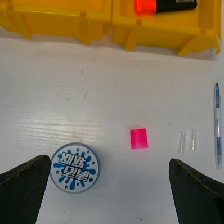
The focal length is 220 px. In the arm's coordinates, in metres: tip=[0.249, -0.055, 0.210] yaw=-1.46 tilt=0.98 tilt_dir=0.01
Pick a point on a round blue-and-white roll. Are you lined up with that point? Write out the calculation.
Round blue-and-white roll: at (75, 168)
Spot straight below the gripper: (97, 159)
Offset right in the picture: about -0.027 m
Offset up in the picture: about -0.010 m
Picture right, in the arm's axes = (cos(yaw), sin(yaw)) = (cos(-1.46), sin(-1.46)) = (0.111, -0.994)
Picture up, in the arm's axes = (-sin(yaw), cos(yaw)) = (0.994, 0.111)
Move = offset right * picture right + offset up * picture up = -0.027 * (0.111, -0.994) + (-0.010) * (0.994, 0.111) = (-0.013, 0.026) m
Target = tip + move = (0.249, -0.055) + (-0.013, 0.026) = (0.236, -0.029) m
Length of the move = sqrt((-0.013)^2 + 0.026^2) = 0.029 m
Lined up (within 0.02 m)? 0.029 >= 0.02, so no
